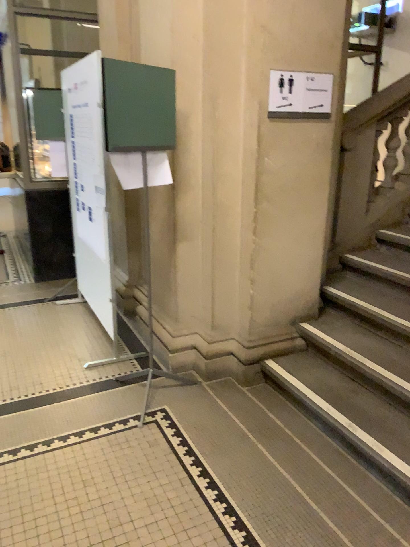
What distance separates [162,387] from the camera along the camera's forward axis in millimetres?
2797

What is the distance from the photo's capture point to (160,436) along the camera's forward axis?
2357 millimetres

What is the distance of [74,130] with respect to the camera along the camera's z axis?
3379mm

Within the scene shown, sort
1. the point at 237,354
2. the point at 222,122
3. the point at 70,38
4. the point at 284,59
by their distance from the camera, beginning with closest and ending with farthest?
the point at 284,59, the point at 222,122, the point at 237,354, the point at 70,38

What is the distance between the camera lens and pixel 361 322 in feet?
9.69

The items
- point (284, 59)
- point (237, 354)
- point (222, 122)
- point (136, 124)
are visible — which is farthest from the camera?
point (237, 354)

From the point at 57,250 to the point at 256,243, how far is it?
268 cm

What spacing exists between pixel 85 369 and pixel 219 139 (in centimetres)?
168

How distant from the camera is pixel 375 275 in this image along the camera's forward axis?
323 centimetres

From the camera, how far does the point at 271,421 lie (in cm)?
248

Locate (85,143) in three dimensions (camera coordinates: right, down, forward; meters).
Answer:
(-0.87, -0.93, 3.30)

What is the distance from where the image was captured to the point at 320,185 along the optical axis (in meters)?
2.77

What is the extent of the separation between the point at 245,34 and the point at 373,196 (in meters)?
1.74

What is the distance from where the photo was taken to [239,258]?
2832 millimetres

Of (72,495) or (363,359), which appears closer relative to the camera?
(72,495)

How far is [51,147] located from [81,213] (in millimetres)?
1165

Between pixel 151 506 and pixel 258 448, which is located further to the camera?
pixel 258 448

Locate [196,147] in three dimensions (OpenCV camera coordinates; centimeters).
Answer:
(-5, -72, 264)

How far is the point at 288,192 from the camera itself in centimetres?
269

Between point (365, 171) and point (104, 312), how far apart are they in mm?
2200

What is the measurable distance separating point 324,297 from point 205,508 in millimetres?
1679

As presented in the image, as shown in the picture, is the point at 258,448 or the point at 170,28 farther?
the point at 170,28

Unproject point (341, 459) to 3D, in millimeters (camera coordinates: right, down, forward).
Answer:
(653, 901, 2195)
